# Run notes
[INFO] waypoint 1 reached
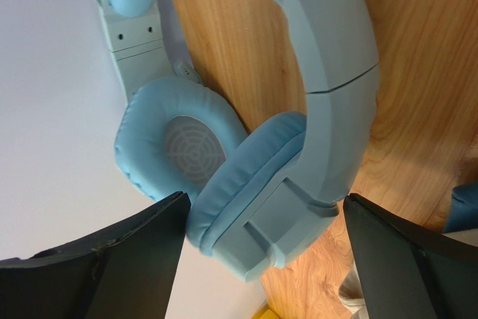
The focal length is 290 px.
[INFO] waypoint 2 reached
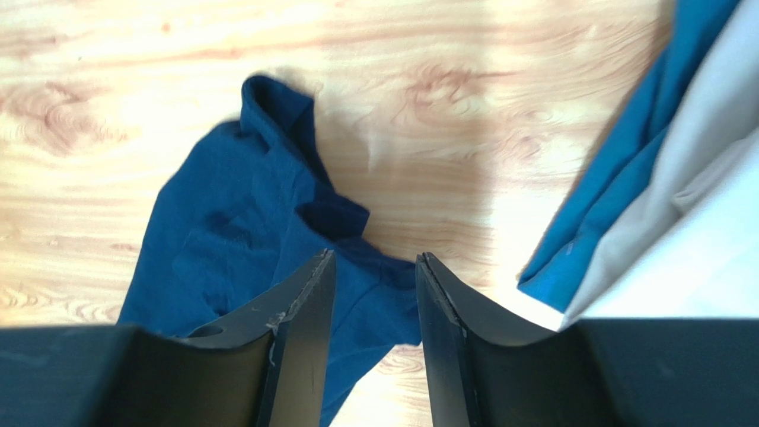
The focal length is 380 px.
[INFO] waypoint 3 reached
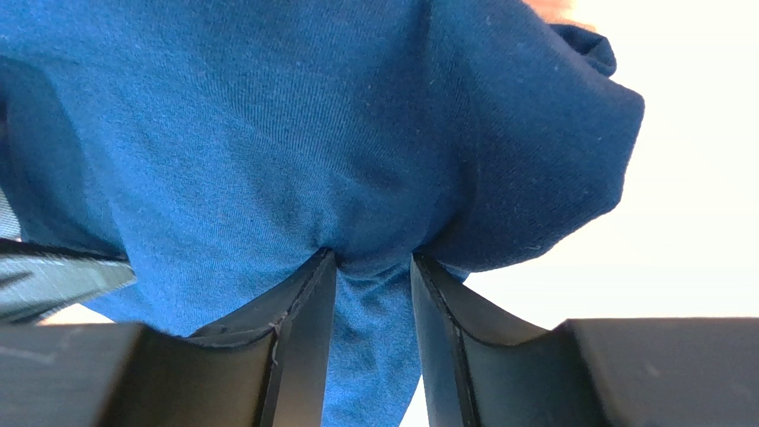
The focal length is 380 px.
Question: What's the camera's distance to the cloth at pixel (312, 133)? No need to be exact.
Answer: 118 mm

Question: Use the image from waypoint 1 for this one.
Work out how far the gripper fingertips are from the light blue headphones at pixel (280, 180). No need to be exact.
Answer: 38 mm

